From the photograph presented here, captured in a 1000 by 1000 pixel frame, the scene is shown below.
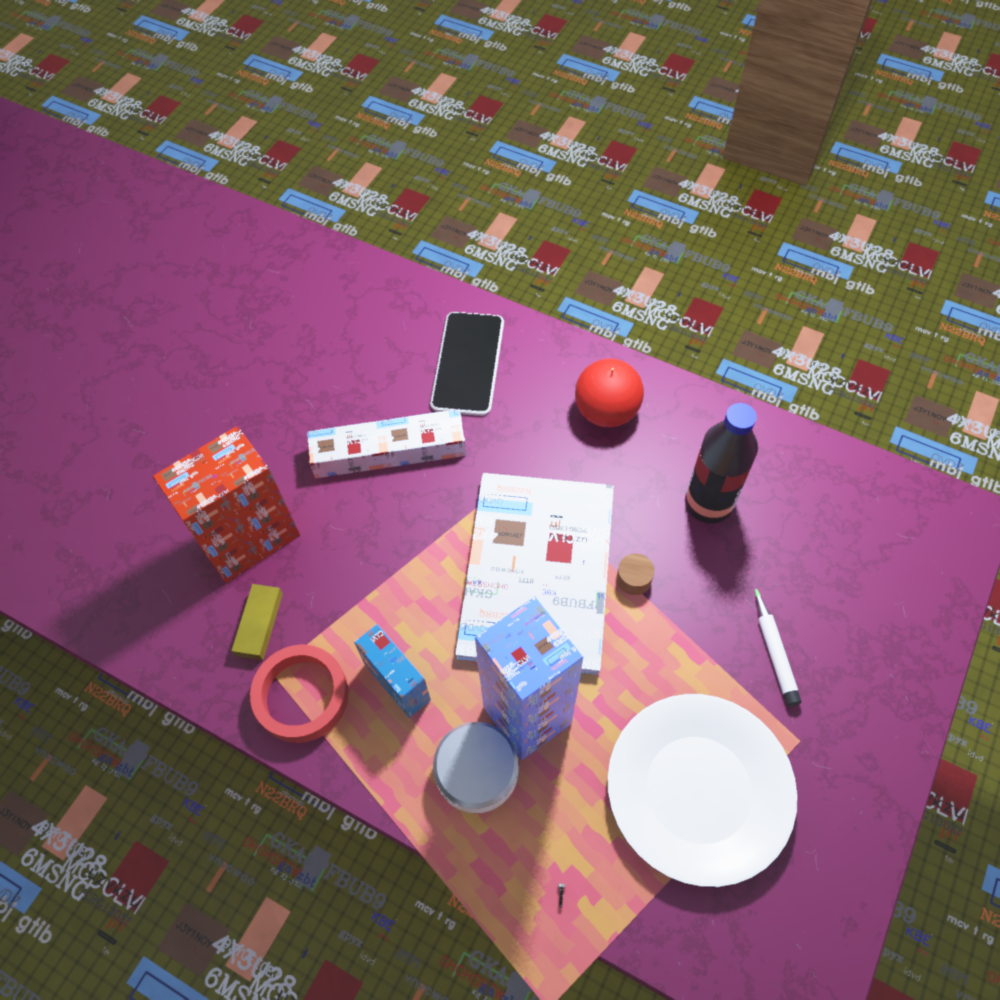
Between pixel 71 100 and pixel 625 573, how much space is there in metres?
2.267

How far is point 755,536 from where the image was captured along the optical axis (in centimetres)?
107.3

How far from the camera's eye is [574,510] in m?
1.075

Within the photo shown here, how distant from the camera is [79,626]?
1.037 m

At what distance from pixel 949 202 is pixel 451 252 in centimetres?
121.3

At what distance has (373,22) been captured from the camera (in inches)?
103.27

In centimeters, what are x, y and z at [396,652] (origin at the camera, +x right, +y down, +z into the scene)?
(-10.5, 15.4, 93.7)

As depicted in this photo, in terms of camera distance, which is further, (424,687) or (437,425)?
(437,425)

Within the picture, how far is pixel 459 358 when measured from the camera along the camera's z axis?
1194 millimetres

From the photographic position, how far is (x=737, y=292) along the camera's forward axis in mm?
2126

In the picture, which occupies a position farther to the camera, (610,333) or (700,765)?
(610,333)

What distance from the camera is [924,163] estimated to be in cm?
231.2

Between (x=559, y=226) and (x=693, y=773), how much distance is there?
1598 mm

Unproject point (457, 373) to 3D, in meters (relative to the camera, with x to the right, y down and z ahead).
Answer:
(-0.054, -0.161, 1.183)

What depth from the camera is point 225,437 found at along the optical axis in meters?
0.966

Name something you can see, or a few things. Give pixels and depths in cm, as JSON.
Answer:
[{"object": "marker", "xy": [777, 654], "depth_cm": 98.9}, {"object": "box", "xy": [528, 676], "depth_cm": 77.8}]

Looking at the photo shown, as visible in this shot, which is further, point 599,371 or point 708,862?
point 599,371

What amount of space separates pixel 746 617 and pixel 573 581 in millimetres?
195
